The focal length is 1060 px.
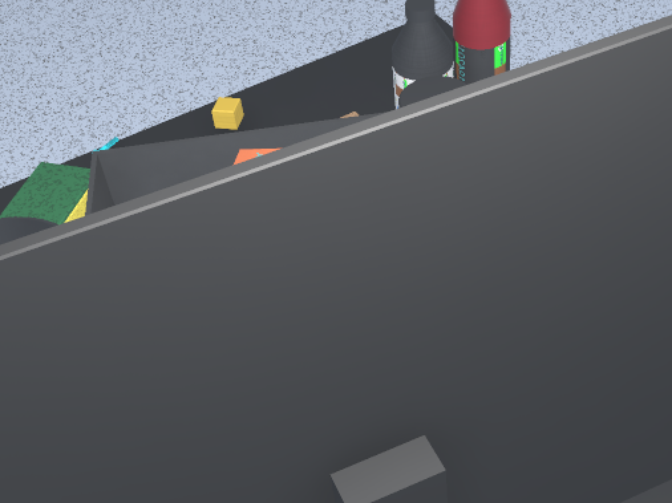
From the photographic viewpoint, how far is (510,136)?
1.471ft

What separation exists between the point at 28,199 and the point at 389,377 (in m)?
0.70

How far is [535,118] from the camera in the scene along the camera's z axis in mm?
448

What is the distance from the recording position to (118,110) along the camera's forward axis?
249.3 cm

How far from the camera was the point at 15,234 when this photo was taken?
3.359ft

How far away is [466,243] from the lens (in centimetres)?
48.1

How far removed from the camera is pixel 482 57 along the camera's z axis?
110.3cm

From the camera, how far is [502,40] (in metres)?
1.10

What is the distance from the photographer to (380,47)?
132.0 centimetres

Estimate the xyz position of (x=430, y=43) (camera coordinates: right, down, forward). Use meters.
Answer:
(0.095, -0.209, 1.069)

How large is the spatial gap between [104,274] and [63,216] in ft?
2.35

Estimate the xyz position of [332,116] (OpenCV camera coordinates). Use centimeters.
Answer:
(-0.4, -15.6, 123.1)

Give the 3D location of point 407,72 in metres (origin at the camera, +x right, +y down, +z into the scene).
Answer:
(0.072, -0.182, 1.085)

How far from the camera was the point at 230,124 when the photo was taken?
1.23 meters
